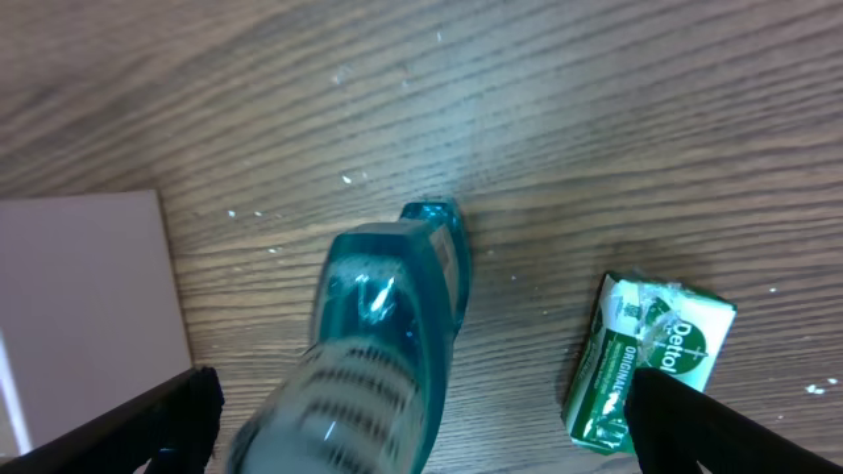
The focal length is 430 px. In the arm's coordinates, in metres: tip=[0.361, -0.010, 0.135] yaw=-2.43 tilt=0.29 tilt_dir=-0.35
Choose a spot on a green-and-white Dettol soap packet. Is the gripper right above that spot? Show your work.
Green-and-white Dettol soap packet: at (663, 321)
Where the gripper would land: (455, 259)
Gap right in the image: about 0.099 m
Gap up in the image: about -0.023 m
Image right, in the arm's axes = (cos(yaw), sin(yaw)) = (cos(-2.43), sin(-2.43)) = (-0.757, -0.653)
Image up, in the arm's axes = (-sin(yaw), cos(yaw)) = (0.653, -0.757)
Move = gap right * image right + gap up * image up = 0.099 * (-0.757, -0.653) + (-0.023) * (0.653, -0.757) = (-0.090, -0.047) m
Target = tip + move = (0.361, -0.010) + (-0.090, -0.047) = (0.271, -0.057) m
Length of the move = sqrt((-0.090)^2 + (-0.047)^2) = 0.102 m
Lined up (within 0.02 m)? 0.102 >= 0.02, so no
